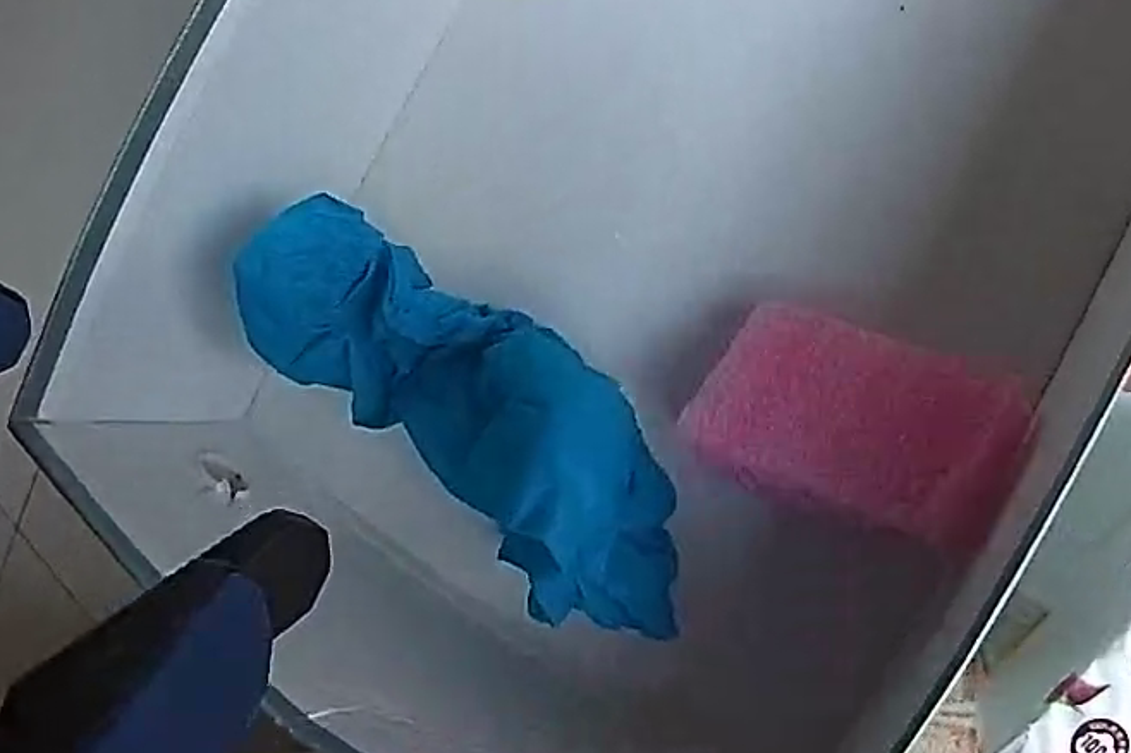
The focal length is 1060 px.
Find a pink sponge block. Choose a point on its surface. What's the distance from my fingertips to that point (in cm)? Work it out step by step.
Where the fingertips would meet: at (711, 557), depth: about 12.9 cm
Pink sponge block: at (820, 413), depth: about 24.8 cm
Forward = object depth - fingertip depth = 24.8 - 12.9 = 11.9 cm
Right of the fingertips: about 2.7 cm
Down from the fingertips: about -0.2 cm
Straight-line distance = sqrt(forward^2 + right^2 + down^2) = sqrt(11.9^2 + 2.7^2 + (-0.2)^2) = 12.2 cm
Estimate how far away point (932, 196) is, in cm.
27.0
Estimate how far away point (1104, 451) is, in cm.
25.5
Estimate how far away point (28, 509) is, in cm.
101.0
